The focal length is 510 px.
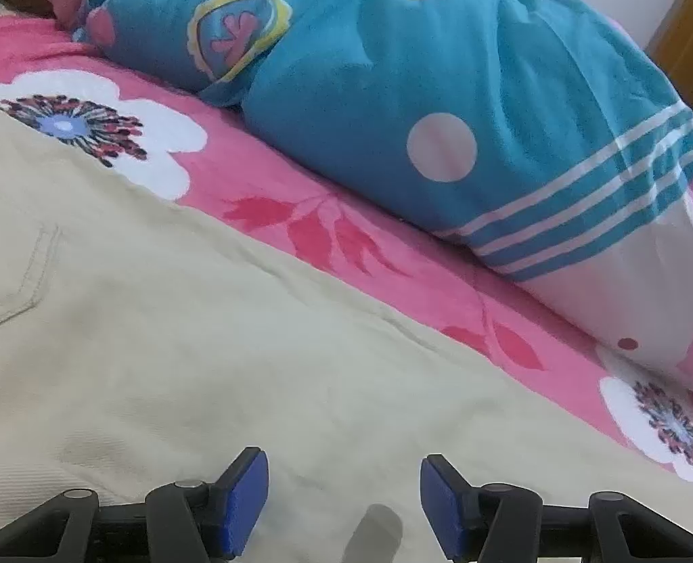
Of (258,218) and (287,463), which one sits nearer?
(287,463)

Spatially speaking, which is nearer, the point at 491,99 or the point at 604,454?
the point at 604,454

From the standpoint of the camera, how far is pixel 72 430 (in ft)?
0.41

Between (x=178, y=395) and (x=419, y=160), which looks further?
(x=419, y=160)

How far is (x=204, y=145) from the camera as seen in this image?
0.42 metres

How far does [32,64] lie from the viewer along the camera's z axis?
1.303 ft

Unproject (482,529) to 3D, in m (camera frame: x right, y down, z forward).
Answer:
(0.028, 0.050, 0.091)

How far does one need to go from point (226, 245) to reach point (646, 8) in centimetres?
285.3

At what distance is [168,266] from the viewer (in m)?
0.22

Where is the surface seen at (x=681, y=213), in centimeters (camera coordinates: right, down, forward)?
(29.5, -6.9, 37.5)

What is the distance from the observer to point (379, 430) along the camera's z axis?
0.21 meters

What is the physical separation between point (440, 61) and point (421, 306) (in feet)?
0.69

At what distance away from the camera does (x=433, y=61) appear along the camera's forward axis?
40.0cm

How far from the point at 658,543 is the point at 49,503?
11.6 centimetres

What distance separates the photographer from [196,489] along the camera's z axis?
97 millimetres

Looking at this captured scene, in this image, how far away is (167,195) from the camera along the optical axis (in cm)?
31.9

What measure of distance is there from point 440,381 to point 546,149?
0.24m
